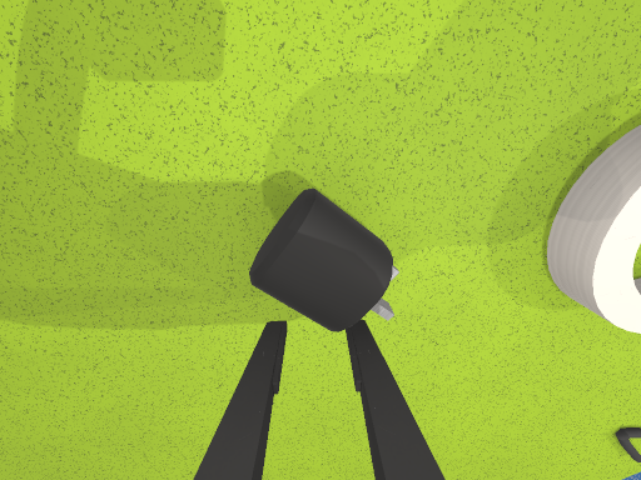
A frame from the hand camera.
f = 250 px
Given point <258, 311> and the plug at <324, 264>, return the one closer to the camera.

Of point <258, 311> and the plug at <324, 264>, the camera is closer to the plug at <324, 264>.

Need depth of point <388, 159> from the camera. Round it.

Looking through the camera, point <388, 159> is about 4 inches away.

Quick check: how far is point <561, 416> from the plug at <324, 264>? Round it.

A straight line from point <561, 416> to the plug at <324, 264> would be 10 inches long.

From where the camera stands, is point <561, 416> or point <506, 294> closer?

Of point <561, 416> and point <506, 294>, nearest the camera position is point <506, 294>.

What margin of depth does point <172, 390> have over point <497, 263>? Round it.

The difference in camera distance, point <172, 390> minus point <497, 263>, is 1 inch.

